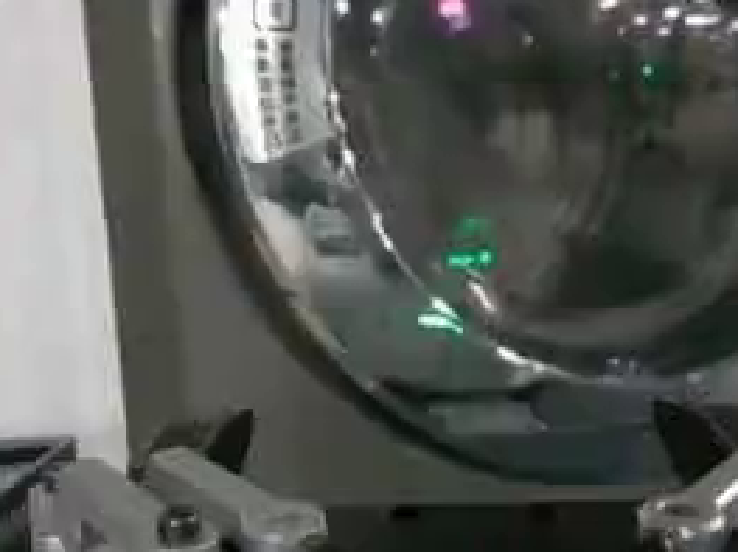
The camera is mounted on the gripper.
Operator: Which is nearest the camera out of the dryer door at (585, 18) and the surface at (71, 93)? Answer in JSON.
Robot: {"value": "dryer door at (585, 18)"}
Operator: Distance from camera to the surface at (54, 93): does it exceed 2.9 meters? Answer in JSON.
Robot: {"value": false}
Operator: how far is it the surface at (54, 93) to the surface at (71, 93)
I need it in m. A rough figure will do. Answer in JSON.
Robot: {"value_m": 0.02}
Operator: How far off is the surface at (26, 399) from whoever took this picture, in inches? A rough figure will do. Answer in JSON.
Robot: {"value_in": 48}
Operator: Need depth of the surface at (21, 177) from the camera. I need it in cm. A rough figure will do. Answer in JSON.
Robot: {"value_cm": 122}
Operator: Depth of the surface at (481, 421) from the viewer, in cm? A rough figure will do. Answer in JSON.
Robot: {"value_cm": 56}
